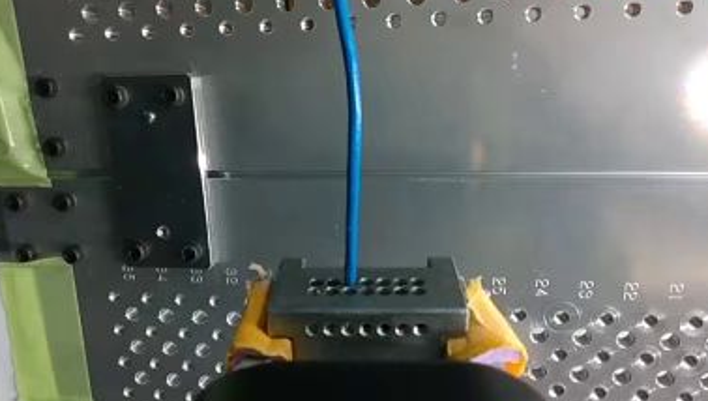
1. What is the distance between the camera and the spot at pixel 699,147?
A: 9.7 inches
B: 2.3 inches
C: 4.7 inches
A
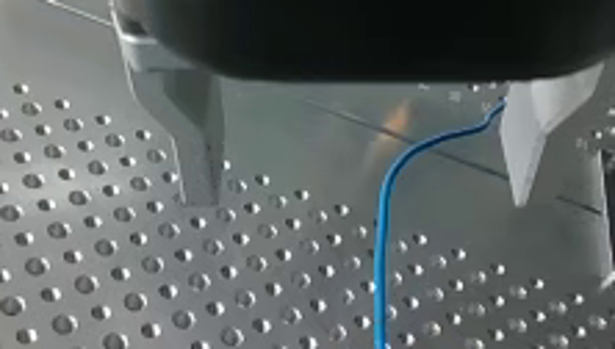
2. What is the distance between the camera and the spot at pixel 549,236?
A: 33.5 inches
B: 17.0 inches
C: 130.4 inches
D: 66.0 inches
B
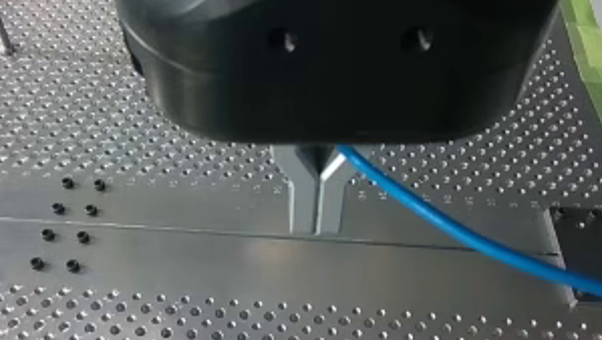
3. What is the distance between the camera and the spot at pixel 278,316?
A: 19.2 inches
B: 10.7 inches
A
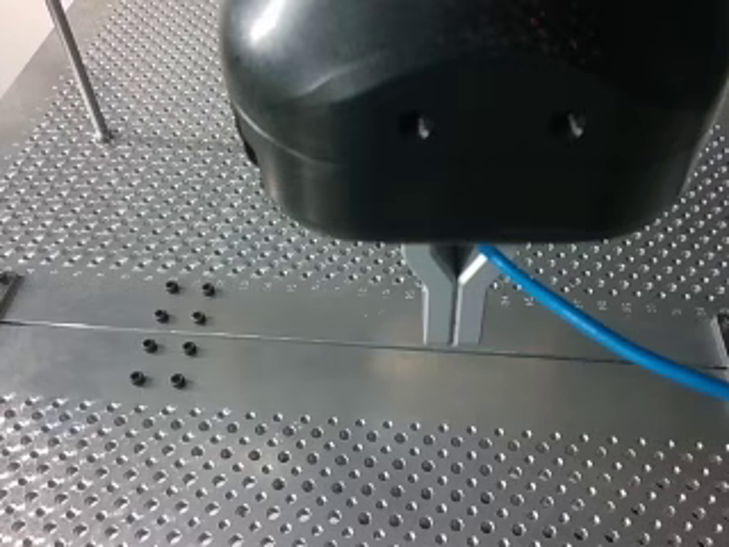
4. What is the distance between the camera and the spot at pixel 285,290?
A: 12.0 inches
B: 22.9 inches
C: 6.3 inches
B
